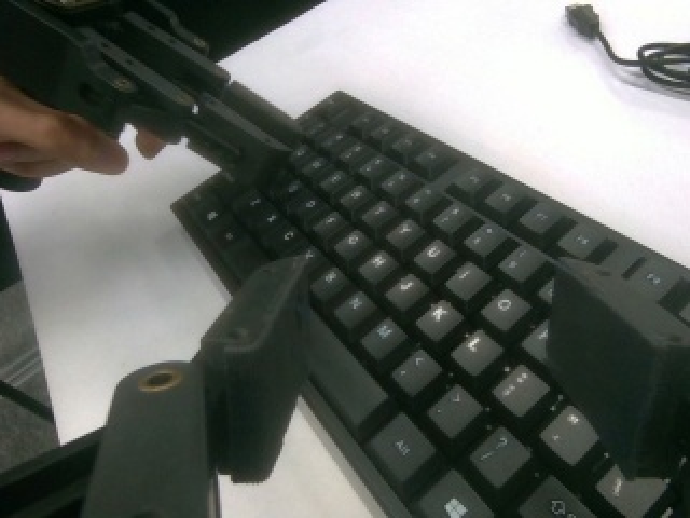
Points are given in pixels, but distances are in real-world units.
distance from point (460,171) to point (246,137) is roughly 0.10 m
In this image, the depth of point (546,275) is roughly 0.17 m.
Point (406,288) lies at roughly 0.18 m from the camera.
Measured from the camera, point (507,443) is 0.13 m away.
A string stretched from point (507,443) to point (406,288) would measure 0.07 m.
